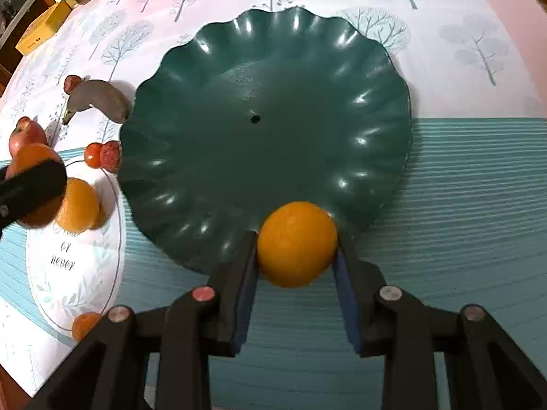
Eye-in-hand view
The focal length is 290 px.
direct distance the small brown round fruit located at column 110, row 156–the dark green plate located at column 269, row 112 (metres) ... 0.153
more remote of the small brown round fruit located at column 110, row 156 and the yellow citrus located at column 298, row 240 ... small brown round fruit
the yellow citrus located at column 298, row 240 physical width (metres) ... 0.034
